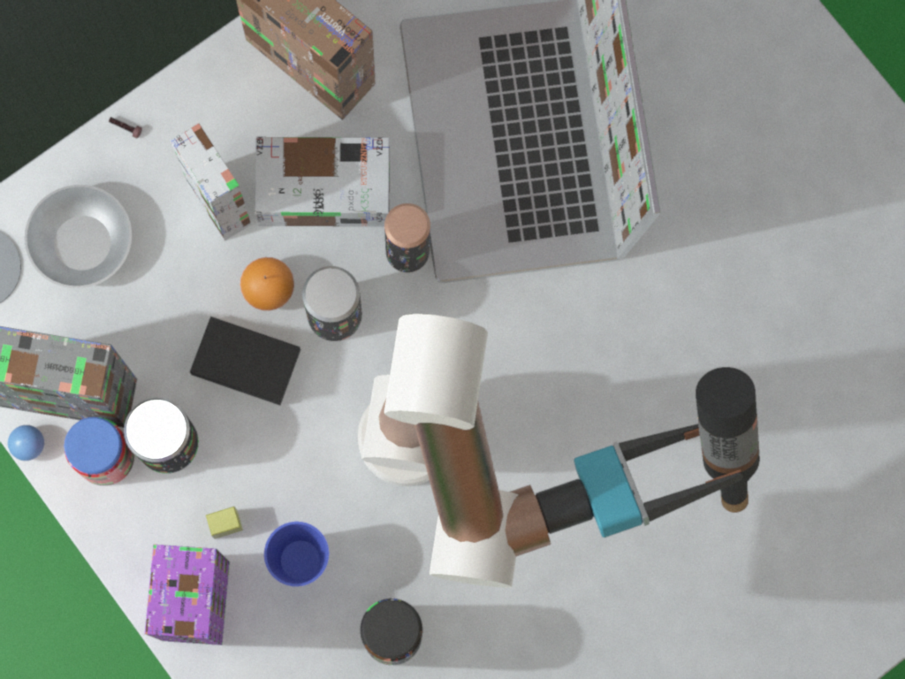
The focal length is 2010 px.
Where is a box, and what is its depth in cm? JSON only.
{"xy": [187, 595], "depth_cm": 219.4}
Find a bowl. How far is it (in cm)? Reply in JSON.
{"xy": [78, 236], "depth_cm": 243.5}
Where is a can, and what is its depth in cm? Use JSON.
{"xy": [332, 303], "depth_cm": 230.4}
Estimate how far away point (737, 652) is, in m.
2.358
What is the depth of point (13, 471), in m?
3.170
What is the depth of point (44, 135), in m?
3.158
